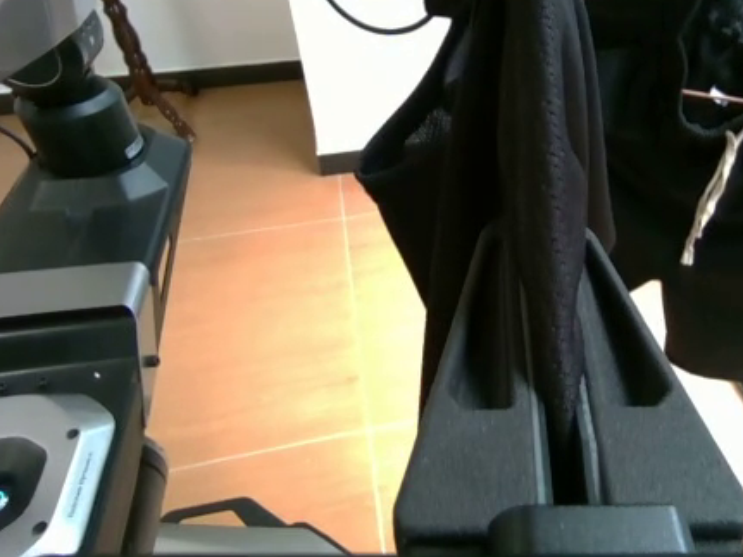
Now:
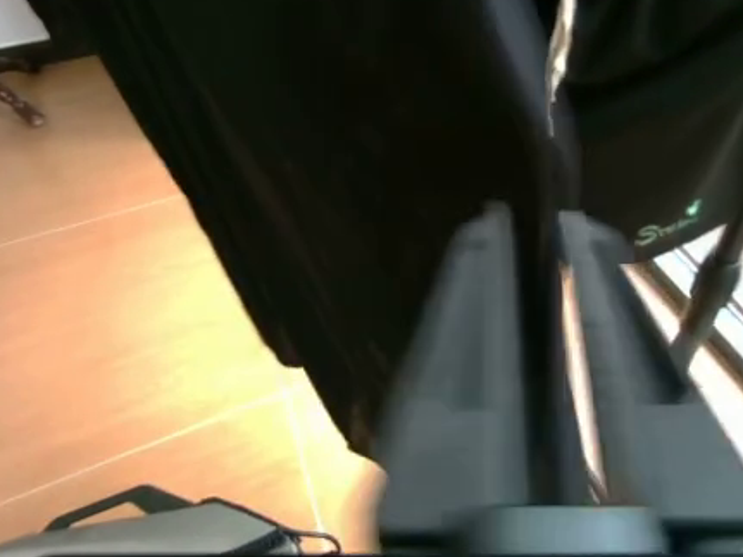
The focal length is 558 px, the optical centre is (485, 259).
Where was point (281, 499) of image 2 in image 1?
[355, 532]
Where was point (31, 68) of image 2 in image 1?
[192, 91]
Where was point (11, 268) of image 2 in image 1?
hidden
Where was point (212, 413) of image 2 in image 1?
[301, 437]
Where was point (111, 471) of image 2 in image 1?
[208, 473]
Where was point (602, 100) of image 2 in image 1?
[741, 240]
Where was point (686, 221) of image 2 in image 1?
out of view
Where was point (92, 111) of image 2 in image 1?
[232, 134]
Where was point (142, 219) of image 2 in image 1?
[264, 242]
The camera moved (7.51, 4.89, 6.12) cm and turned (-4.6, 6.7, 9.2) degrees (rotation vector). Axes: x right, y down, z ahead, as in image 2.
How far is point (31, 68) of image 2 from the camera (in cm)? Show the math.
Match in image 1: (192, 91)
Lens distortion: small
Corrected for the turn = (192, 91) rotated by (4.6, -6.7, -9.2) degrees = (64, 86)
Disparity in x = 64 − 31 = 33 px
Pixels from centre = 64 − 485 = -421 px
Depth = (focal length × move right − pixels from centre × move ahead) / disparity = (558 × 7.51 − (-421) × 6.12) / 33 = (4190.58 − (-2576.52)) / 33 = 6767.1 / 33 = 205.1 cm
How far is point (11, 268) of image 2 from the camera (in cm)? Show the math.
Match in image 1: hidden, so can't triangulate
Estimated depth ≈ 142.0 cm
